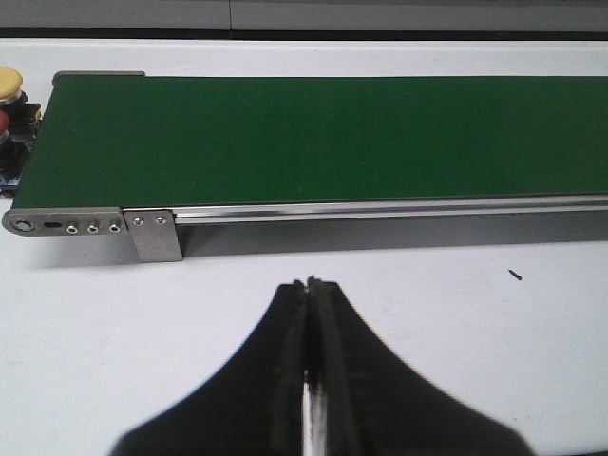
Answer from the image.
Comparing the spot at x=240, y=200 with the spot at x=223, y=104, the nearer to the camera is the spot at x=240, y=200.
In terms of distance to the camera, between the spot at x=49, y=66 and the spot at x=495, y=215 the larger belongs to the spot at x=49, y=66.
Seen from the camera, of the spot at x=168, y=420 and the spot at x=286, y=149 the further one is the spot at x=286, y=149.
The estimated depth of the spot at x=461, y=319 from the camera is 15.1in.
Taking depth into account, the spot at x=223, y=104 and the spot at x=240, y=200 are 4.5in apart.
